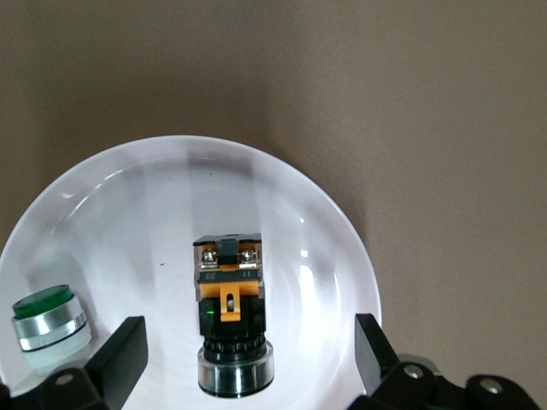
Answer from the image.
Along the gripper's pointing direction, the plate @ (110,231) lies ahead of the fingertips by 1.5 centimetres.
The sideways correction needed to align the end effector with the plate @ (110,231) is 6.9 centimetres to the left.
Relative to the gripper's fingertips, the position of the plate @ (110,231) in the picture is higher.
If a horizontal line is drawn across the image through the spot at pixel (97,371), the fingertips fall above it.
